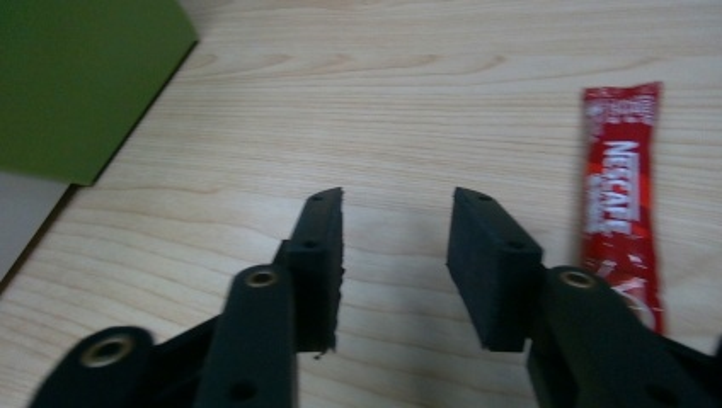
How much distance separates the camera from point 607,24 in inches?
7.20

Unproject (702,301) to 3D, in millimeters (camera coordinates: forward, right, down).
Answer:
(111, 103, 30)

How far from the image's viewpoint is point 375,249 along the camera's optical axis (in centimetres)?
13.9

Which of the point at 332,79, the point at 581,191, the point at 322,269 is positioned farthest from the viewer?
the point at 332,79

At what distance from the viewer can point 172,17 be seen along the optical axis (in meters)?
0.216

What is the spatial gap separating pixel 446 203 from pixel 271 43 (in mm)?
155

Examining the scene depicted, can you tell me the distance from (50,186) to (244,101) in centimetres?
9.8

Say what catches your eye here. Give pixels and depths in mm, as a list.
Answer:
- sachet (620, 182): 125 mm
- tabletop (426, 102): 175 mm

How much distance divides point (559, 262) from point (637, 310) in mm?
25

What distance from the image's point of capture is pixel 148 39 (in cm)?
20.2

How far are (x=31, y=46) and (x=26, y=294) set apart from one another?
0.103 metres

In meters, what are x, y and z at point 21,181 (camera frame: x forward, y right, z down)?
(0.158, -0.146, -0.010)

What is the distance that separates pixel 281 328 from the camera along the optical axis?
0.189 feet

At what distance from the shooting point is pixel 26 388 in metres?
0.133

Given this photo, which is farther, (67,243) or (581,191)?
(67,243)

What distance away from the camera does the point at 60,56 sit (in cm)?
16.1

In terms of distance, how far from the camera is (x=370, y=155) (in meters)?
0.164

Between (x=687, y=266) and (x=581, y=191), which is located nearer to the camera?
(x=687, y=266)
